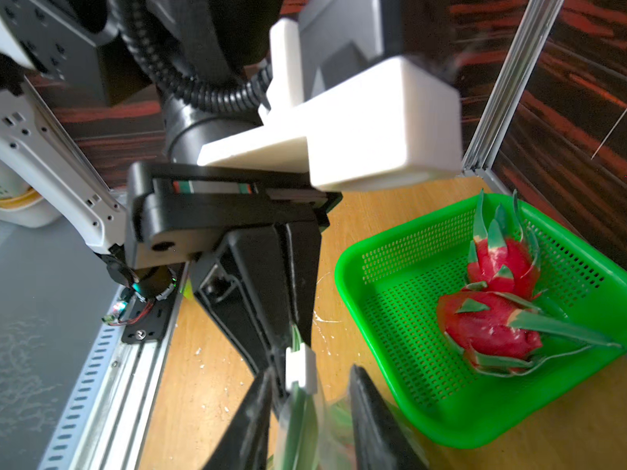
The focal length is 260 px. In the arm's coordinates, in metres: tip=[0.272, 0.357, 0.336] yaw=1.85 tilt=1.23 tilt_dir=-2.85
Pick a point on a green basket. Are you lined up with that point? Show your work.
Green basket: at (404, 308)
Where the gripper would land if it went straight down: (305, 382)
Error right in the image: about 0.160 m
Error up in the image: about 0.198 m
Image right, in the arm's axes = (cos(yaw), sin(yaw)) = (cos(1.85), sin(1.85)) = (-0.276, 0.961)
Image up, in the arm's axes = (-sin(yaw), cos(yaw)) = (-0.961, -0.276)
Move = error right * image right + error up * image up = 0.160 * (-0.276, 0.961) + 0.198 * (-0.961, -0.276) = (-0.234, 0.099) m
New position = tip + move = (0.272, 0.357) + (-0.234, 0.099) = (0.038, 0.456) m
Length of the move = sqrt((-0.234)^2 + 0.099^2) = 0.254 m
Lined up (within 0.02 m)? 0.254 >= 0.02, so no
